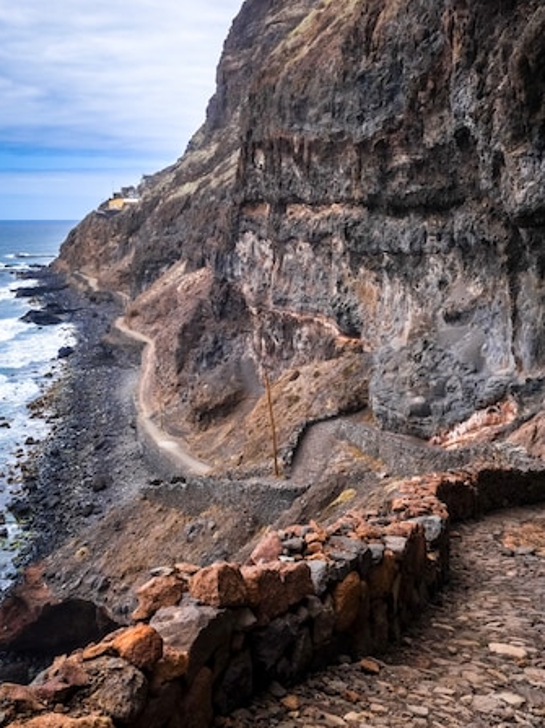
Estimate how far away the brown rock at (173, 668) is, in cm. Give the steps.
Edges: (165, 646), (165, 683)
Physical size ≈ 25.0 cm
Size in the image = 683 - 646 = 37 px
Focal length ≈ 720 px
Depth = focal length × physical size / size in the image = 720 × 25.0 / 37 = 486.5 cm
